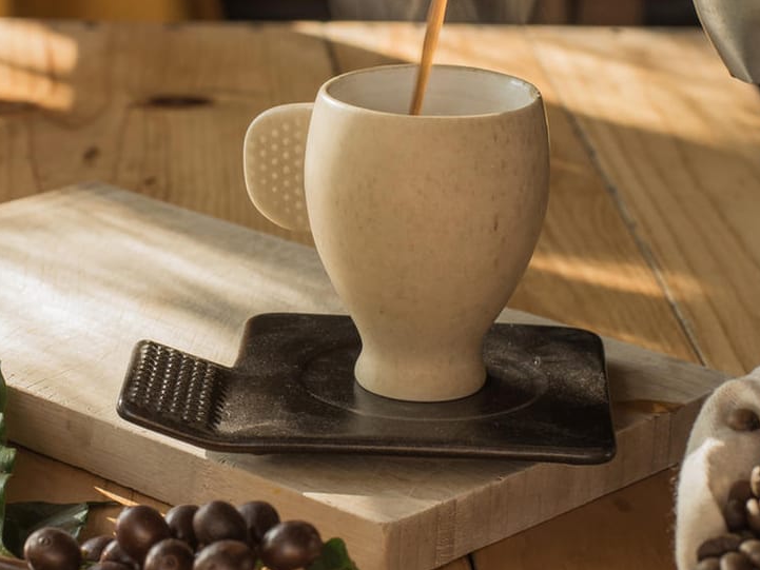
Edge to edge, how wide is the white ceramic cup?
104 mm
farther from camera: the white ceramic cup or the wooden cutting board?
The wooden cutting board
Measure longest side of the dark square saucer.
152 mm
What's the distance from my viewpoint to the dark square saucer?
836 mm
